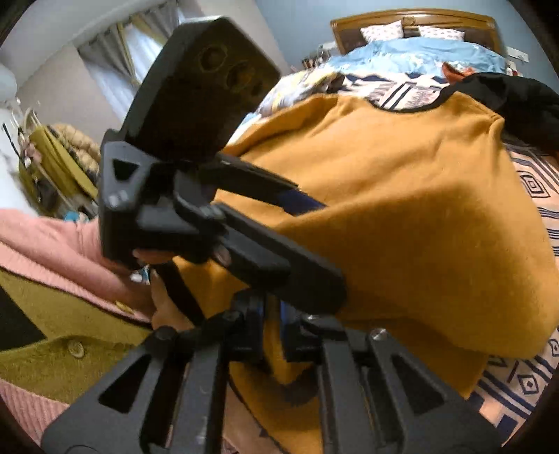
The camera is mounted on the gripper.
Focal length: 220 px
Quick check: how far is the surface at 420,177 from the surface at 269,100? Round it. 49 centimeters
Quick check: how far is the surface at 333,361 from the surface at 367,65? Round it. 134 centimeters
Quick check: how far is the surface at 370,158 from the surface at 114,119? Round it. 224 centimeters
